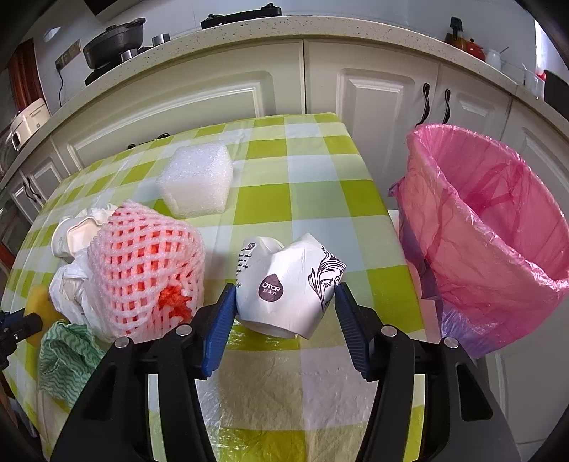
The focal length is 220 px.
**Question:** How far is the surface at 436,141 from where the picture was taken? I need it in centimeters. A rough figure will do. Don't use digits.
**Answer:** Twenty centimetres.

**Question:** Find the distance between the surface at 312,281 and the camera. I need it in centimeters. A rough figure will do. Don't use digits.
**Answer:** Eleven centimetres.

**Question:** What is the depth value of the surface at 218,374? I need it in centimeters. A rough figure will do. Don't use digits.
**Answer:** Twelve centimetres.

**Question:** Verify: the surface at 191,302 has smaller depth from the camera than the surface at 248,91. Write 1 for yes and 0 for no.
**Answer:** 1

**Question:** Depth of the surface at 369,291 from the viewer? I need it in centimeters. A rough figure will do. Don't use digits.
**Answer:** Fifteen centimetres.

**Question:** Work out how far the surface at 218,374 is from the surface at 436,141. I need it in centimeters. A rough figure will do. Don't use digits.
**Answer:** Thirty-two centimetres.

